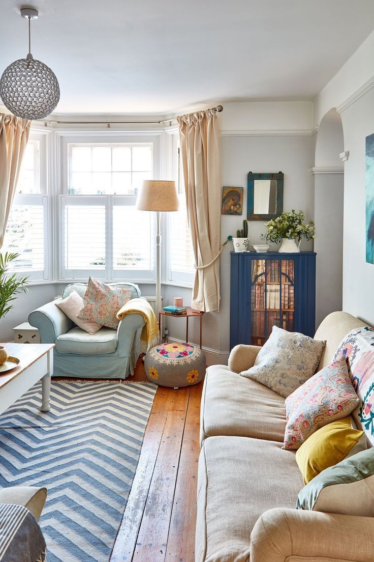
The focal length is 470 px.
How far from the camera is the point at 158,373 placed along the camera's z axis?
407 cm

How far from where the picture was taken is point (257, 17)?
9.04ft

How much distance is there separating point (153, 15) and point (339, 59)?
1.50m

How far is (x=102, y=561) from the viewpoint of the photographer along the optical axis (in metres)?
1.99

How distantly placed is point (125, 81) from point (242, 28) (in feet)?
4.62

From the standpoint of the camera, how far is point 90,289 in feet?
15.3

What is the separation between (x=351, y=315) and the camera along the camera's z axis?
3064 millimetres

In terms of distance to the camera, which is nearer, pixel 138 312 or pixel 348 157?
pixel 348 157

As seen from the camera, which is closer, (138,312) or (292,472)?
(292,472)

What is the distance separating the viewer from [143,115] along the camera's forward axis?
5.25 meters

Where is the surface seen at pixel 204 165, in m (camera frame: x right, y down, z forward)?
(0.18, -1.17, 4.77)

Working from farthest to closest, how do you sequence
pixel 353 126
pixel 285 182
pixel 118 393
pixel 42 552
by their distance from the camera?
pixel 285 182 > pixel 118 393 > pixel 353 126 > pixel 42 552

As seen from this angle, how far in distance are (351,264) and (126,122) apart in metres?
3.09

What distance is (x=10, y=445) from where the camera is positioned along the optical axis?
9.87 feet

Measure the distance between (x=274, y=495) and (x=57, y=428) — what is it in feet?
6.54

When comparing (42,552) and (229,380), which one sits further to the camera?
(229,380)

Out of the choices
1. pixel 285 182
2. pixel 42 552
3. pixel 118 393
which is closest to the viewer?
pixel 42 552

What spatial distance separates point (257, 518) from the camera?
1577 millimetres

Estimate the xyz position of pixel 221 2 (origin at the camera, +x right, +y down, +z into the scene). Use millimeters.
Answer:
(187, -1520, 2561)

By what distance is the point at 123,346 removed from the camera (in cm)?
427

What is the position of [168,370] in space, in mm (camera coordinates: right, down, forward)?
(-155, 768, 4035)

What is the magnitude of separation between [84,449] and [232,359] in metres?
1.11

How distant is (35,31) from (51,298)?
308 cm
